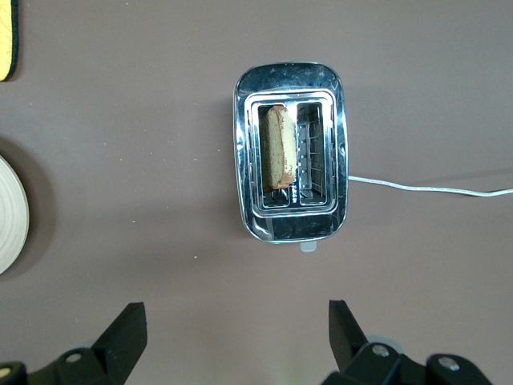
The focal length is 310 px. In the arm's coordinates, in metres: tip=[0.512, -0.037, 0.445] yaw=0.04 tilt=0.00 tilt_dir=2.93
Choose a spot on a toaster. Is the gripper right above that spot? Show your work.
Toaster: at (290, 221)
Where the gripper would land: (248, 214)
Gap right in the image ≈ 0.058 m
Gap up in the image ≈ -0.011 m
Image right, in the arm's axes = (cos(yaw), sin(yaw)) = (cos(0.04), sin(0.04)) = (0.999, 0.040)
Image up, in the arm's axes = (-sin(yaw), cos(yaw)) = (-0.040, 0.999)
Move = gap right × image right + gap up × image up = 0.058 × (0.999, 0.040) + (-0.011) × (-0.040, 0.999) = (0.058, -0.009) m
Goal = tip + move = (0.512, -0.037) + (0.058, -0.009) = (0.570, -0.046) m
Length of the move = √(0.058² + (-0.009)²) = 0.059 m
Lined up (within 0.02 m)? 0.059 ≥ 0.02, so no
